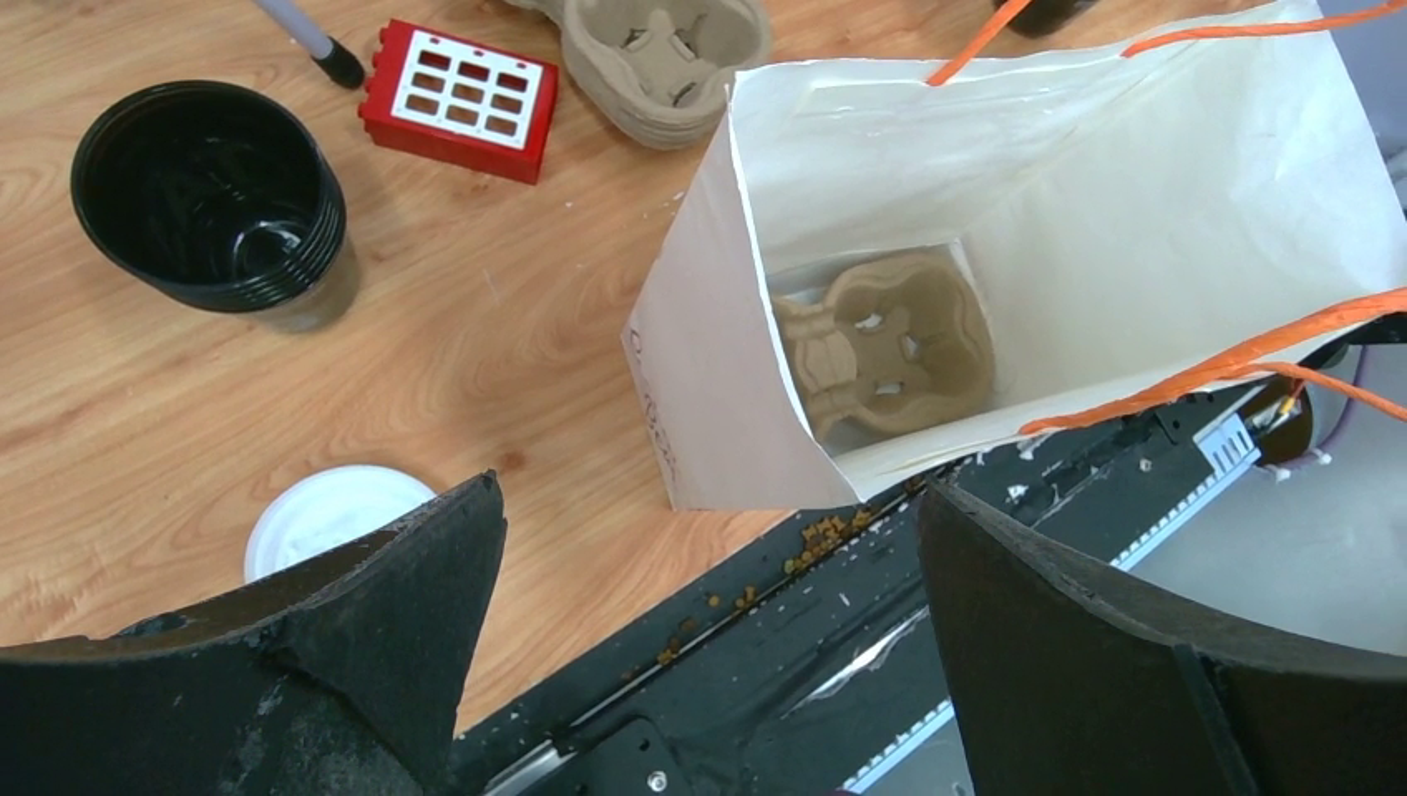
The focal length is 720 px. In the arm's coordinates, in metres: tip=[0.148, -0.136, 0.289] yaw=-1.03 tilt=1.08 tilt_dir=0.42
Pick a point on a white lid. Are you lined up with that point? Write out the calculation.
White lid: pixel (344, 501)
Where the gripper would land if lowered vertically: (604, 516)
Gap right in the picture: about -0.135 m
Gap up in the picture: about 0.004 m
Picture right, in the arm's axes = (cos(yaw), sin(yaw)) = (cos(-1.03), sin(-1.03)) = (0.515, -0.857)
Picture up, in the arm's axes = (-sin(yaw), cos(yaw)) = (0.857, 0.515)
Move = gap right * picture right + gap up * picture up = -0.135 * (0.515, -0.857) + 0.004 * (0.857, 0.515) = (-0.066, 0.118) m
Target = tip + move = (0.148, -0.136) + (-0.066, 0.118) = (0.082, -0.018) m
Distance to move = sqrt((-0.066)^2 + 0.118^2) = 0.135 m
Lined up (within 0.02 m)? 0.135 >= 0.02, so no
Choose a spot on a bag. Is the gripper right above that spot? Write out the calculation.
Bag: pixel (1140, 178)
Where the gripper would land if lowered vertically: (604, 516)
Gap right in the picture: about 0.206 m
Gap up in the picture: about 0.141 m
Picture right, in the arm's axes = (cos(yaw), sin(yaw)) = (cos(-1.03), sin(-1.03)) = (0.515, -0.857)
Picture up, in the arm's axes = (-sin(yaw), cos(yaw)) = (0.857, 0.515)
Move = gap right * picture right + gap up * picture up = 0.206 * (0.515, -0.857) + 0.141 * (0.857, 0.515) = (0.227, -0.104) m
Target = tip + move = (0.148, -0.136) + (0.227, -0.104) = (0.375, -0.240) m
Distance to move = sqrt(0.227^2 + (-0.104)^2) = 0.250 m
Lined up (within 0.02 m)? 0.250 >= 0.02, so no
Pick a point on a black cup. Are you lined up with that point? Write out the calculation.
Black cup: pixel (208, 191)
Where the gripper would land if lowered vertically: (604, 516)
Gap right in the picture: about -0.197 m
Gap up in the picture: about 0.145 m
Picture right, in the arm's axes = (cos(yaw), sin(yaw)) = (cos(-1.03), sin(-1.03)) = (0.515, -0.857)
Picture up, in the arm's axes = (-sin(yaw), cos(yaw)) = (0.857, 0.515)
Move = gap right * picture right + gap up * picture up = -0.197 * (0.515, -0.857) + 0.145 * (0.857, 0.515) = (0.023, 0.244) m
Target = tip + move = (0.148, -0.136) + (0.023, 0.244) = (0.171, 0.108) m
Distance to move = sqrt(0.023^2 + 0.244^2) = 0.245 m
Lined up (within 0.02 m)? 0.245 >= 0.02, so no
